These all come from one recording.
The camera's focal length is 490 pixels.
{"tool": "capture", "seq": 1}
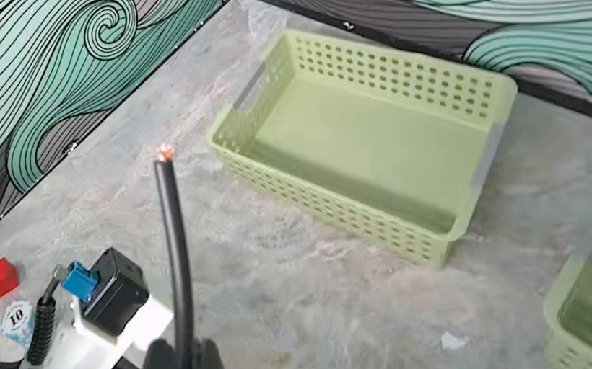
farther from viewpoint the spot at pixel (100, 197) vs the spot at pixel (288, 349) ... spot at pixel (100, 197)
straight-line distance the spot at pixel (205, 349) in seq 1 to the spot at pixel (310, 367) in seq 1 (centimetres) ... 47.3
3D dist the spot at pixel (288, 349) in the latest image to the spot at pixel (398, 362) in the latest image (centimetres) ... 10.4
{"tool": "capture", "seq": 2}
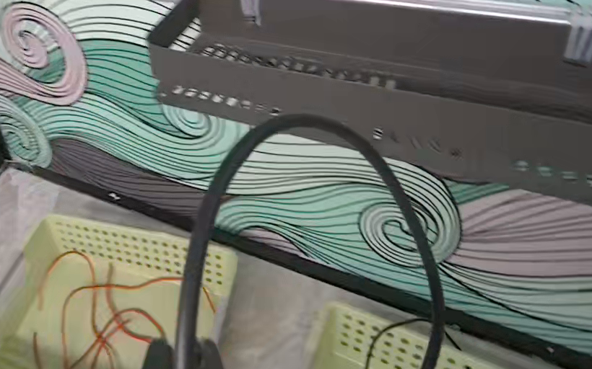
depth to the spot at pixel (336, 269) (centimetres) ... 76.0
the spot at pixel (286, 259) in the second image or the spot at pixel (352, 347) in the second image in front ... spot at pixel (352, 347) in the second image
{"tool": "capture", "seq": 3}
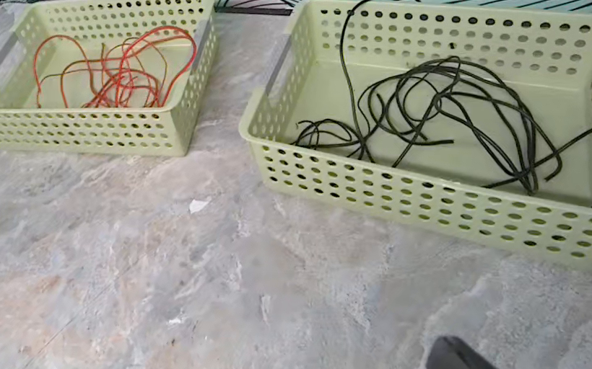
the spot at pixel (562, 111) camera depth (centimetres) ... 53.6
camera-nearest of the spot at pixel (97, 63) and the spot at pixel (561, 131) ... spot at pixel (561, 131)
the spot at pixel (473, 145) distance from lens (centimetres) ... 52.2
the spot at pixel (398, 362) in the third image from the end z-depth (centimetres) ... 54.1
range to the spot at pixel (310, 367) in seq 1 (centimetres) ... 54.5
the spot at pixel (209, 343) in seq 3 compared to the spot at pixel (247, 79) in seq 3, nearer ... spot at pixel (209, 343) in seq 3
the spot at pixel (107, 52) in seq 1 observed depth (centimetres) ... 77.9
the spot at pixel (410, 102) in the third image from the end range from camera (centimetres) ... 68.5
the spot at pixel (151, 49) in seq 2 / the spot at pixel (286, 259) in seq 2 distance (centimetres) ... 43.3
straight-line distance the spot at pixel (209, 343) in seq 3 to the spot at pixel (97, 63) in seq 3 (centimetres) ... 42.0
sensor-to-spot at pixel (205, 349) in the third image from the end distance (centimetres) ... 9.4
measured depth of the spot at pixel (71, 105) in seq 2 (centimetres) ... 73.2
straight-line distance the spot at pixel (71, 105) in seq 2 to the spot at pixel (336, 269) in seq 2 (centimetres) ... 46.8
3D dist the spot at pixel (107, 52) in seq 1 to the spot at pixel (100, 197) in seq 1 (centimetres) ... 25.5
